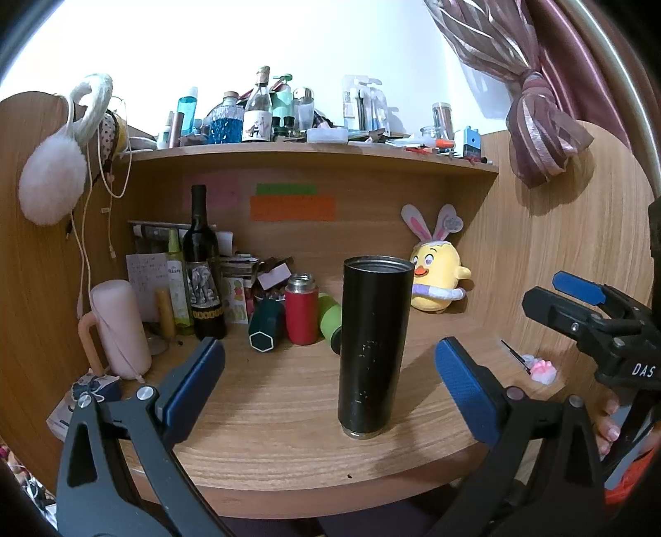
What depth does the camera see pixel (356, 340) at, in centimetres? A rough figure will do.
21 cm

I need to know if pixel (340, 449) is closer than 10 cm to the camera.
no

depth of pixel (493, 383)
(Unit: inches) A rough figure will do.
3 in

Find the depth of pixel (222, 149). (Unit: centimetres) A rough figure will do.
34 cm

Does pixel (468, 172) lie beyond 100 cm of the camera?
no

